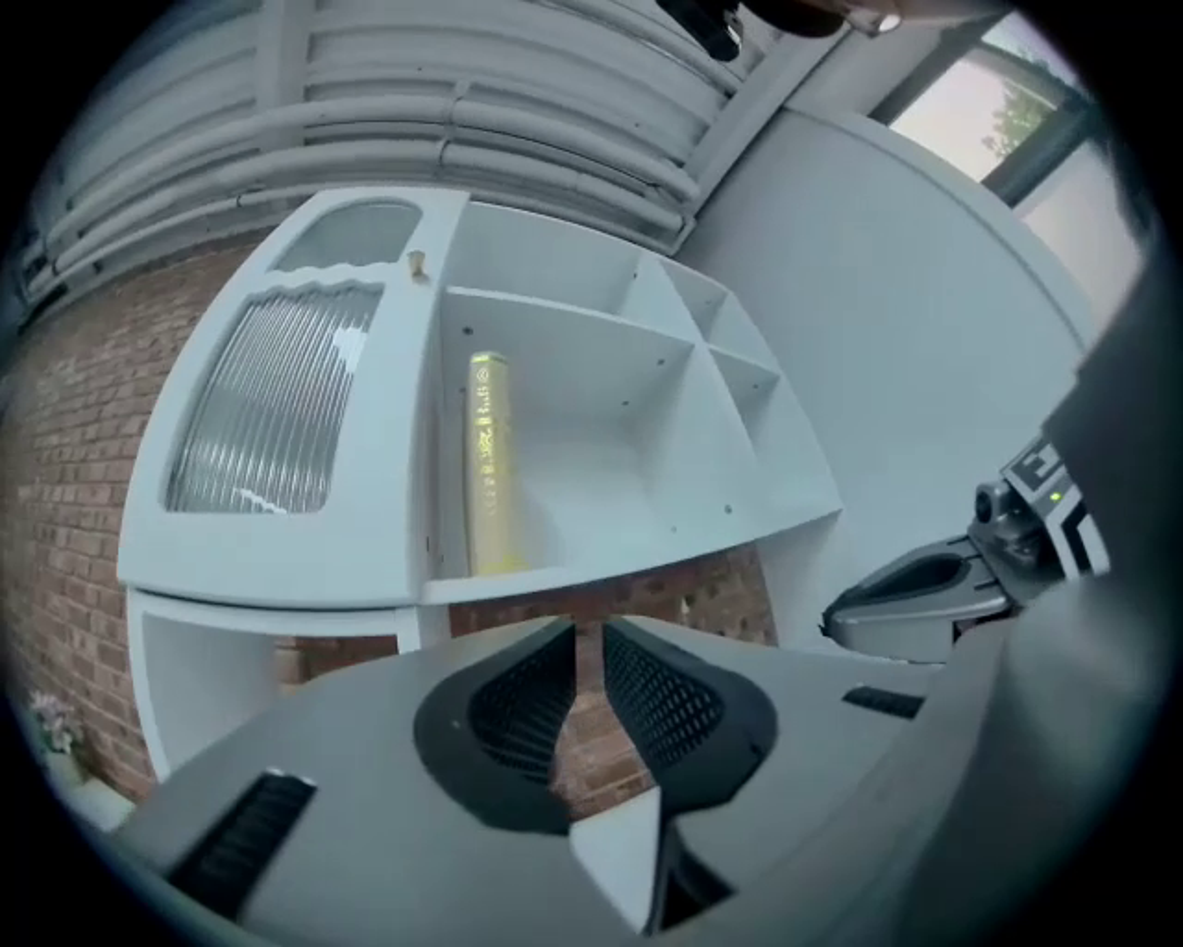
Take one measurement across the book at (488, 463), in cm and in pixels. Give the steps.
Physical size ≈ 4.1 cm
Edge pixels: (466, 466), (512, 461)
Apparent size = √((512 − 466)² + (466 − 461)²) = 46 px
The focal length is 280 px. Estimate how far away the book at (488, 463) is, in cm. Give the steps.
Depth = focal length × physical size / apparent size = 280 × 4.1 / 46 = 25.0 cm
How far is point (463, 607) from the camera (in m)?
0.419
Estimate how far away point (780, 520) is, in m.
0.352
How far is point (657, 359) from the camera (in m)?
0.457
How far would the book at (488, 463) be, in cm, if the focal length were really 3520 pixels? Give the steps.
Depth = focal length × physical size / apparent size = 3520 × 4.1 / 46 = 313.7 cm
